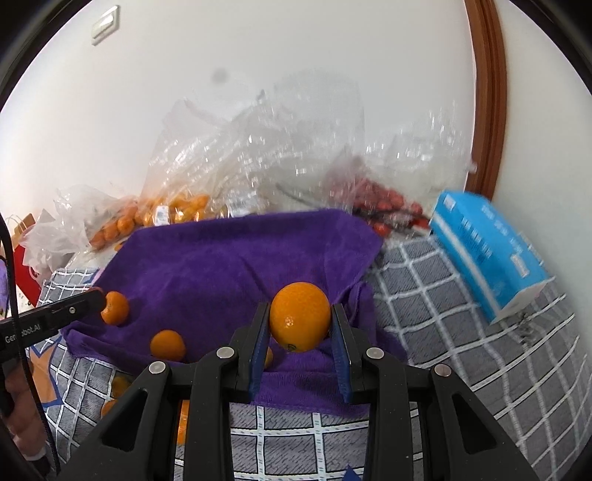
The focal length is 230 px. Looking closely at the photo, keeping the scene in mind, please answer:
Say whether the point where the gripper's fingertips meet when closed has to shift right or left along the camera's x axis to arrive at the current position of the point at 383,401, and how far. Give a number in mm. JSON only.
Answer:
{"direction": "right", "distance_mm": 23}

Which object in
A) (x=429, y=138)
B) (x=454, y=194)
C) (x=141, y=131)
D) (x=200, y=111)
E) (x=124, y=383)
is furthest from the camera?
(x=141, y=131)

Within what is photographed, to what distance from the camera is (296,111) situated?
0.606ft

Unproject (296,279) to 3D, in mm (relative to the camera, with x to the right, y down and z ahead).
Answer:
(-4, 29, 238)

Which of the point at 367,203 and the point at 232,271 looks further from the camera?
the point at 367,203

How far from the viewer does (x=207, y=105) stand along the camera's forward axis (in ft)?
1.073

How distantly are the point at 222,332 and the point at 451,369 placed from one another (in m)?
0.189

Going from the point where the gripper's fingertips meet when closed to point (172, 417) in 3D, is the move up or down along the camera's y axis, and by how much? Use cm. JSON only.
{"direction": "down", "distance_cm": 1.8}

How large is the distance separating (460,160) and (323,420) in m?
0.396

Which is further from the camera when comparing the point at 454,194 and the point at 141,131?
the point at 141,131

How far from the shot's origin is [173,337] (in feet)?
0.543

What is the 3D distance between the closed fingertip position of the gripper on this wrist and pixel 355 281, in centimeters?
7.6

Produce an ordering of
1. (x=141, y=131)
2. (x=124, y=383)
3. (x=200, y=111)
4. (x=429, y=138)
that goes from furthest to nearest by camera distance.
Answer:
(x=141, y=131), (x=429, y=138), (x=200, y=111), (x=124, y=383)

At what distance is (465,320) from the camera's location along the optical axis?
165mm

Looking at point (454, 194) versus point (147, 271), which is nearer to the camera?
point (454, 194)

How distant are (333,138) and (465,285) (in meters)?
0.211

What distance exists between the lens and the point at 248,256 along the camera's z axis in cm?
27.6

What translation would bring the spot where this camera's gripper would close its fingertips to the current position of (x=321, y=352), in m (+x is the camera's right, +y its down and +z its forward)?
(0.016, 0.043, 0.040)

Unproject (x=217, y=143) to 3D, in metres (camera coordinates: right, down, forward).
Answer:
(-0.136, -0.179, 0.328)

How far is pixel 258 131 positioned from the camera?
0.263 meters

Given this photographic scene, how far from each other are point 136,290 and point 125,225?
212 millimetres

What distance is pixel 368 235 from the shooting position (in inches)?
9.76

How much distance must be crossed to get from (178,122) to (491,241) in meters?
0.436

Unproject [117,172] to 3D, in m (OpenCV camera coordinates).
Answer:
(-0.429, -0.187, 0.384)

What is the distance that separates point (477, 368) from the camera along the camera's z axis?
0.420ft

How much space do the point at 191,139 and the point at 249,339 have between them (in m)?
0.355

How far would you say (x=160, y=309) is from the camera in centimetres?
22.0
